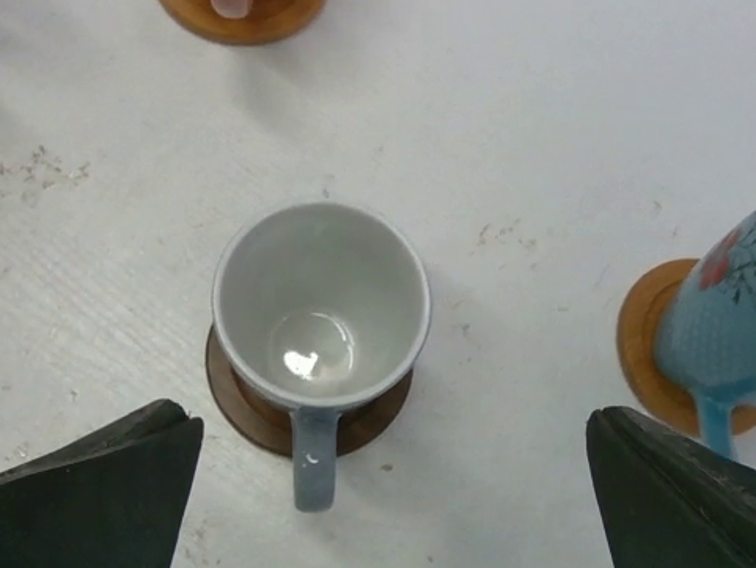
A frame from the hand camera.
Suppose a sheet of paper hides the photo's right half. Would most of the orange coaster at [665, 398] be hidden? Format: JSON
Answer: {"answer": "yes"}
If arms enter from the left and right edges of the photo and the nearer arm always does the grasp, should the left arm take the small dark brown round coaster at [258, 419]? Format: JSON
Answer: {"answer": "yes"}
